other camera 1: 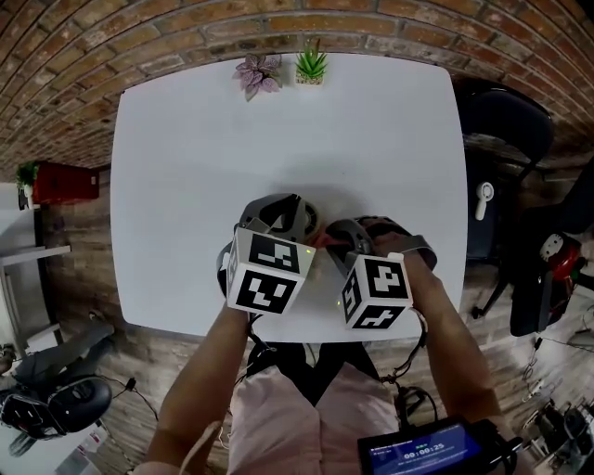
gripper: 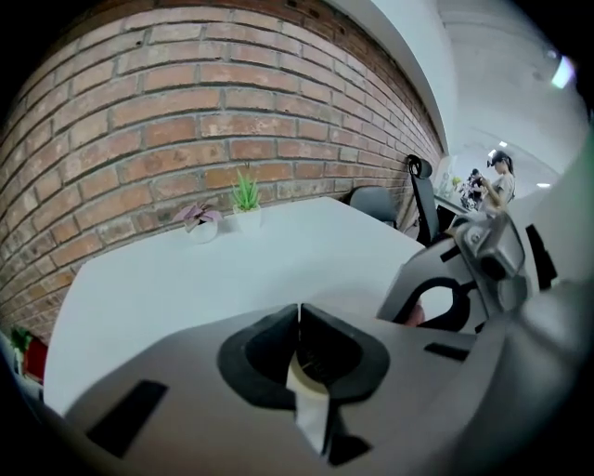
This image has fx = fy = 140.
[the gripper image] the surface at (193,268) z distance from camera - 18.9 cm.
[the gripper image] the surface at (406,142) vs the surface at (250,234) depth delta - 39.7 cm.
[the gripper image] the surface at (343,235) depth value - 29.3 cm.
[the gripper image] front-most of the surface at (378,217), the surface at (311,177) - The surface at (311,177).
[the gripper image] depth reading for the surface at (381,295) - 17.1 cm.
